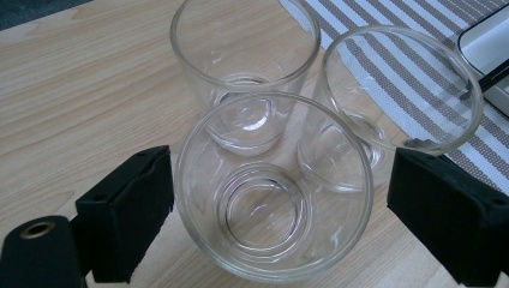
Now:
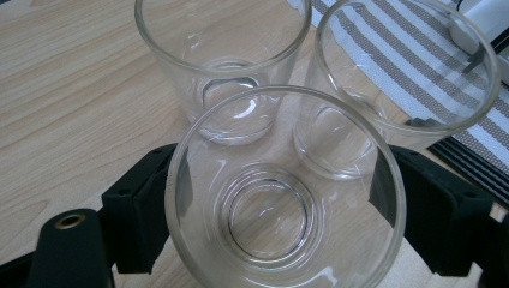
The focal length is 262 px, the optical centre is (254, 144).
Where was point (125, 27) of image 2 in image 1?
[153, 40]
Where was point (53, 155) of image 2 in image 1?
[81, 151]
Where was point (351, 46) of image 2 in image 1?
[357, 69]
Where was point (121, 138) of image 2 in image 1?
[143, 140]
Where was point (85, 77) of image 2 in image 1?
[114, 83]
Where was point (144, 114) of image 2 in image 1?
[165, 120]
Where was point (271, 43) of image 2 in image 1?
[284, 63]
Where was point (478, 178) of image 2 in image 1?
hidden
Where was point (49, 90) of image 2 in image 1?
[82, 93]
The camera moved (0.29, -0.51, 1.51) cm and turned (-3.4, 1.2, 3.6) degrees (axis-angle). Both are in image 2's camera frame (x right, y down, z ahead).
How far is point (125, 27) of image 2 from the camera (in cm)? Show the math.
In image 1: (153, 40)
Lens distortion: small
Corrected for the turn = (153, 40) rotated by (3.4, -1.2, -3.6) degrees = (137, 28)
Parallax in x = 137 - 125 = 12 px
Pixels from centre = 137 - 254 = -117 px
Depth = (focal length · move right - pixels from centre · move ahead) / parallax = (262 · 0.29 - (-117) · 1.51) / 12 = (75.98 - (-176.67)) / 12 = 252.65 / 12 = 21.1 cm
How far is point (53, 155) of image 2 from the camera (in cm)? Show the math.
In image 1: (81, 151)
Lens distortion: small
Corrected for the turn = (81, 151) rotated by (3.4, -1.2, -3.6) degrees = (74, 147)
Parallax in x = 74 - 53 = 21 px
Pixels from centre = 74 - 254 = -180 px
Depth = (focal length · move right - pixels from centre · move ahead) / parallax = (262 · 0.29 - (-180) · 1.51) / 21 = (75.98 - (-271.8)) / 21 = 347.78 / 21 = 16.6 cm
